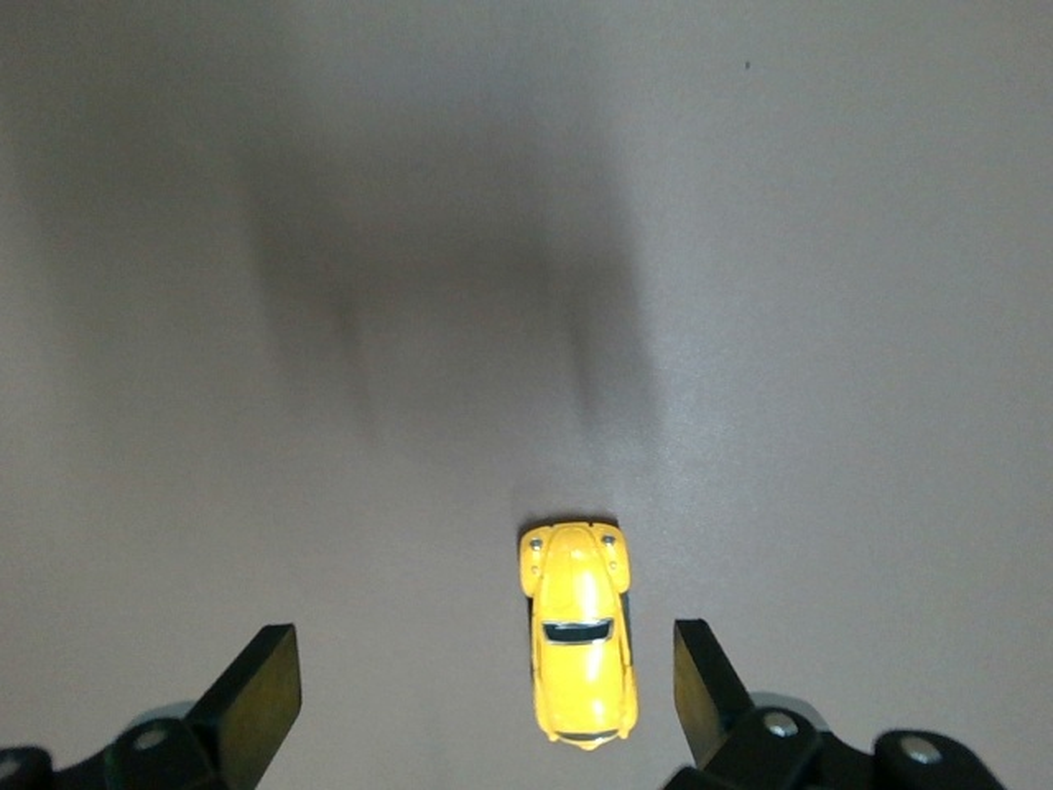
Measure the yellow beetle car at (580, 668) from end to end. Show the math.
Real span ≈ 9.2 cm
Opposite edges: (572, 523), (585, 748)
Span in pixels = √((585 - 572)² + (748 - 523)²) = 225 px
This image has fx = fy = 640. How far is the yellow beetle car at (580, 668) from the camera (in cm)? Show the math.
Depth = focal length × real span / span in pixels = 640 × 9.2 / 225 = 26.2 cm
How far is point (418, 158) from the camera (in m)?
0.26
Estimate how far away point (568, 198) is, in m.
0.26
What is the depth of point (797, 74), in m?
0.25
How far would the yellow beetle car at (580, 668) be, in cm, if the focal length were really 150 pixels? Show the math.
Depth = focal length × real span / span in pixels = 150 × 9.2 / 225 = 6.1 cm
